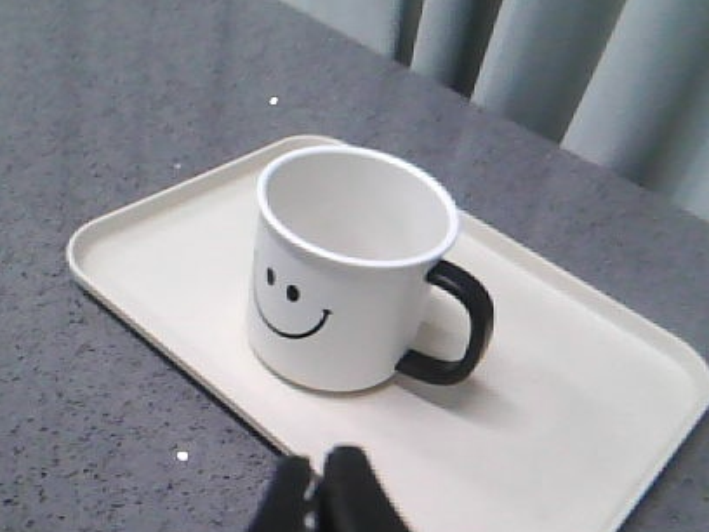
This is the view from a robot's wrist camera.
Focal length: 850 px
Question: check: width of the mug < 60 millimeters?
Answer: no

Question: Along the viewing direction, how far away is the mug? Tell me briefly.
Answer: Close to 441 millimeters.

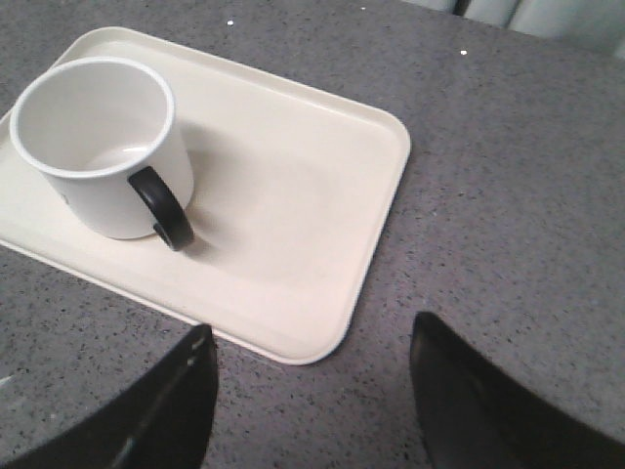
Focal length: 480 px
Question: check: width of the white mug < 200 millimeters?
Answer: yes

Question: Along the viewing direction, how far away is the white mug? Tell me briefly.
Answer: Close to 329 millimeters.

